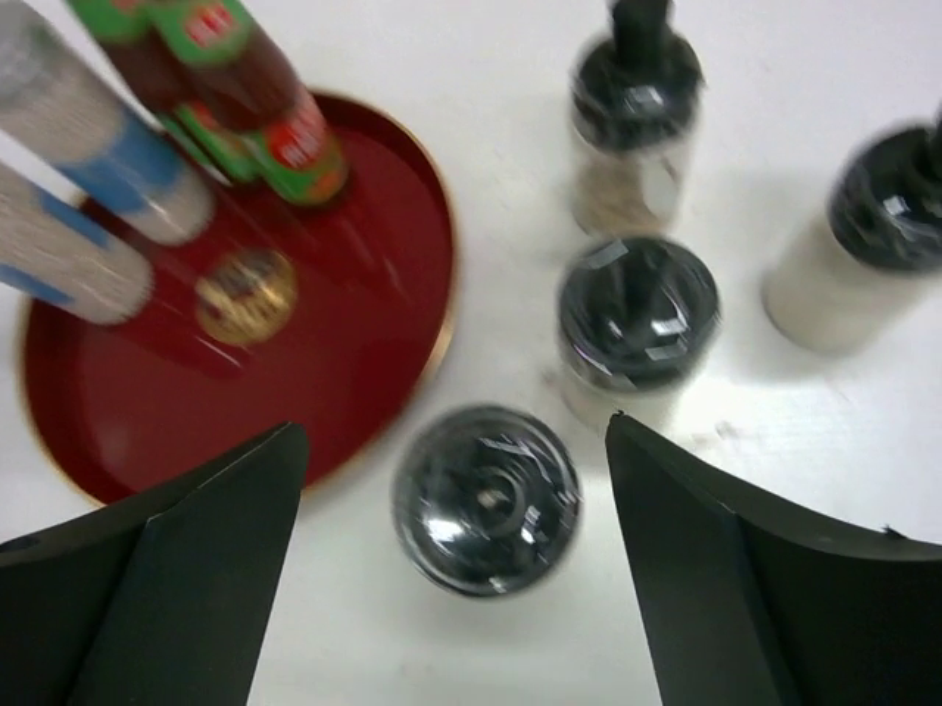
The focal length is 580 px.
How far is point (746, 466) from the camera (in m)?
0.301
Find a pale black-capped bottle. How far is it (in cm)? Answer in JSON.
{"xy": [869, 261], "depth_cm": 23.1}
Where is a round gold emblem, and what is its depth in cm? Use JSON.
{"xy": [246, 297], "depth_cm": 38.4}
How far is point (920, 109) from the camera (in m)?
0.347
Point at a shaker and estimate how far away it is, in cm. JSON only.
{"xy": [639, 297], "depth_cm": 22.3}
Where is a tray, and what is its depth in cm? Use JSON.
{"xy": [136, 400], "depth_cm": 37.4}
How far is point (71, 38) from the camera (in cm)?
50.7
